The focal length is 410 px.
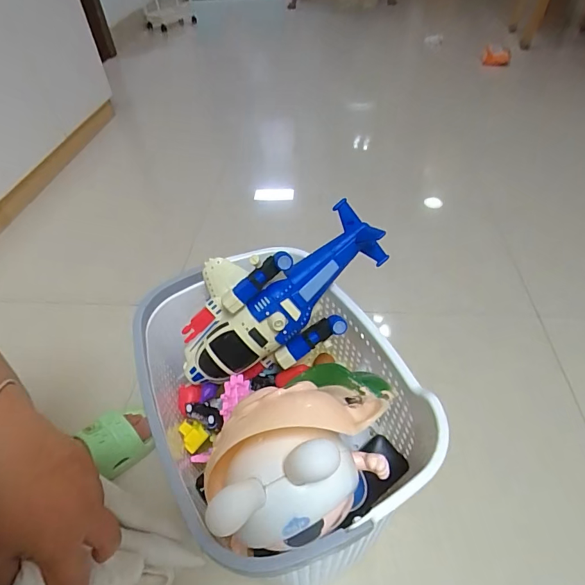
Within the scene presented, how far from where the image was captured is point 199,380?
506 mm

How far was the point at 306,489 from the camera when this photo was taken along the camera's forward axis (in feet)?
0.92

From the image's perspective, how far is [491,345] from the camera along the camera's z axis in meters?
0.87

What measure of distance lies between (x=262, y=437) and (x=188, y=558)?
296 millimetres

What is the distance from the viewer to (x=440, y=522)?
79.4cm

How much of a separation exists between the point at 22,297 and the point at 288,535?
1.06 m

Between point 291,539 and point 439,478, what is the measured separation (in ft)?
2.17

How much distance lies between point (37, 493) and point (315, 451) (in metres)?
0.17

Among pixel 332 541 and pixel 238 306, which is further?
pixel 238 306

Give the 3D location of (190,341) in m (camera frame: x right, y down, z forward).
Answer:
(-0.126, 0.061, 0.511)

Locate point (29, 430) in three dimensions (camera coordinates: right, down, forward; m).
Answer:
(-0.168, 0.088, 0.263)

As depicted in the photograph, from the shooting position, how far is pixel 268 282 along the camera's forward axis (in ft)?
1.55

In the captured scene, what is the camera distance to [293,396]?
0.30m

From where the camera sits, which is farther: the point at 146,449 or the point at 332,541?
the point at 146,449

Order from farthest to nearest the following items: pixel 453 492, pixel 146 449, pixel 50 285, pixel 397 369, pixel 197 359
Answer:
pixel 50 285
pixel 453 492
pixel 146 449
pixel 197 359
pixel 397 369

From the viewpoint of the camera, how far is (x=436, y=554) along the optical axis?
0.76 metres

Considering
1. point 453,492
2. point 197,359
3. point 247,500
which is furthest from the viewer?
point 453,492

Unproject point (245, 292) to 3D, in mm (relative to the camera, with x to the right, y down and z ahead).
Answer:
(-54, 0, 471)

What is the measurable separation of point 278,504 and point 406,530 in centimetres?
65.2

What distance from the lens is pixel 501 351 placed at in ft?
2.81

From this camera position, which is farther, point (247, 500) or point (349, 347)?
point (349, 347)

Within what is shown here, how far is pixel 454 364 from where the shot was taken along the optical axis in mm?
868

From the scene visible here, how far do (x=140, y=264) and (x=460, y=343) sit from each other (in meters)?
0.87
